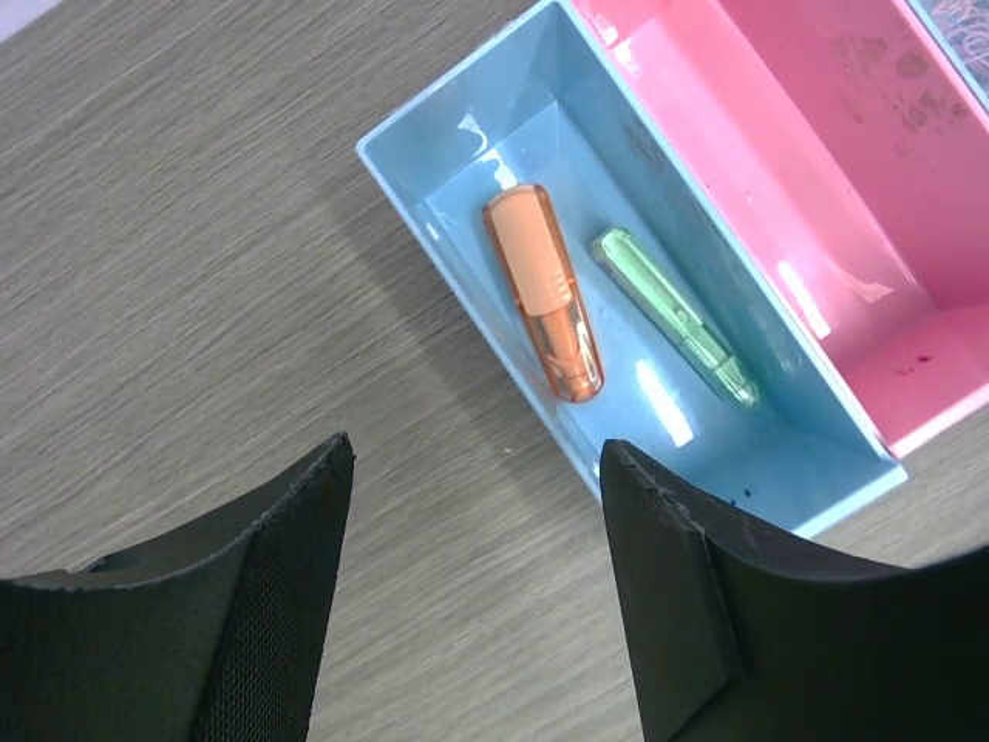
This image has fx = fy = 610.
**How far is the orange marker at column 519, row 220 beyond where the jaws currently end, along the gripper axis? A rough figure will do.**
The orange marker at column 519, row 220: 11 cm.

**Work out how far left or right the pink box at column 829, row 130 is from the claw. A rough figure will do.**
13 cm right, approximately.

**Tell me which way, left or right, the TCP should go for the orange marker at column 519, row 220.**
The answer is right.

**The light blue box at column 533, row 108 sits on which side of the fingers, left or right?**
It's right for the light blue box at column 533, row 108.

